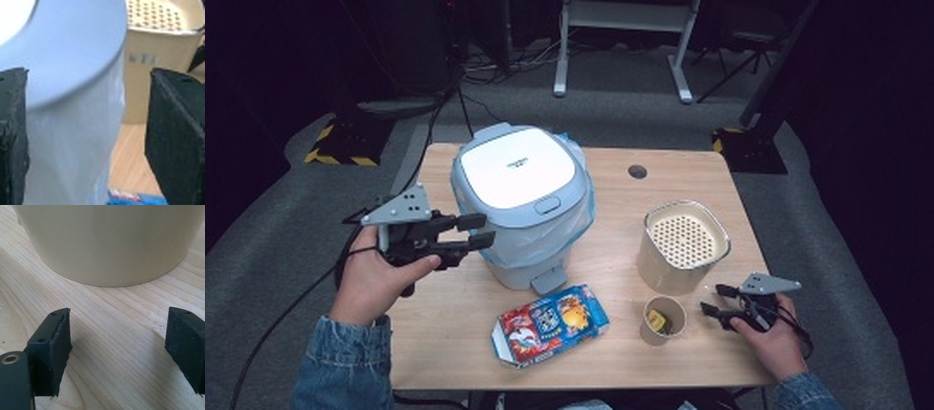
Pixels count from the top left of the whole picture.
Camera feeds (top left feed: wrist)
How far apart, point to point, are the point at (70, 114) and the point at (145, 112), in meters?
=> ~0.349 m.
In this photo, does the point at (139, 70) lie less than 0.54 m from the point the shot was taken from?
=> Yep.
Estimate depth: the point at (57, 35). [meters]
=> ~0.133 m.
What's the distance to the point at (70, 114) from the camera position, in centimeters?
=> ~12.7 cm.
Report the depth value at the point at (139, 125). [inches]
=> ~19.1 in.
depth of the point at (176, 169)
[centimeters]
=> ~9.2 cm.
